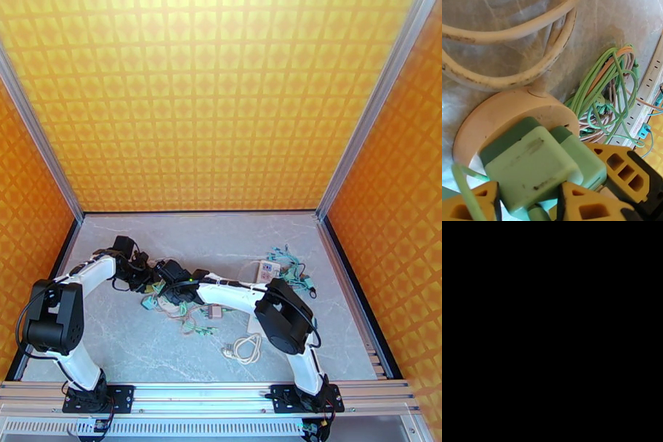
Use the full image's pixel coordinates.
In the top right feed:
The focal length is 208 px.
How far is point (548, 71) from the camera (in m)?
0.162
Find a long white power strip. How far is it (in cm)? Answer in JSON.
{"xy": [653, 84], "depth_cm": 34.7}
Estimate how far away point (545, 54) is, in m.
0.136
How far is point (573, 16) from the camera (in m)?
0.130
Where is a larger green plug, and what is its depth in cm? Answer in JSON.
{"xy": [527, 167], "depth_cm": 9.5}
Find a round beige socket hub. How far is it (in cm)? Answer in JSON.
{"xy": [491, 118], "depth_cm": 12.0}
